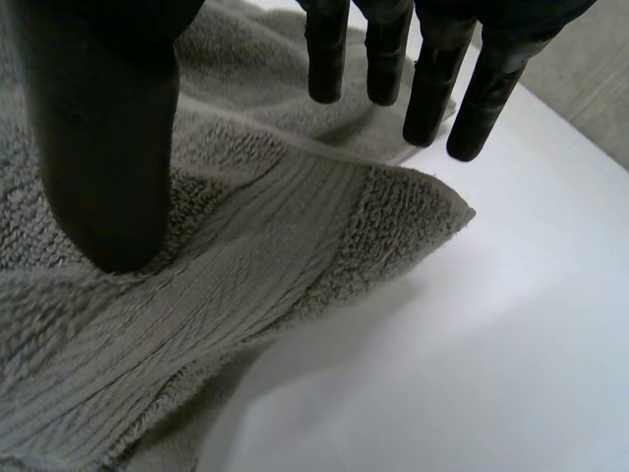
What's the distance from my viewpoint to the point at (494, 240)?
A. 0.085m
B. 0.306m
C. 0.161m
B
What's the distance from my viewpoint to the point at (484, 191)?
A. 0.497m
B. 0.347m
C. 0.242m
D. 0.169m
B
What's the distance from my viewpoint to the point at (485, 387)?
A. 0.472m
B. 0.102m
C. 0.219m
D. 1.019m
C
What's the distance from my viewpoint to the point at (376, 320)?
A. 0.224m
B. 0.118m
A
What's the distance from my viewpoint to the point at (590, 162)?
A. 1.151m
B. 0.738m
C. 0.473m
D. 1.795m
C
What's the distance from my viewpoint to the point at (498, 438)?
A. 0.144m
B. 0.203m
B
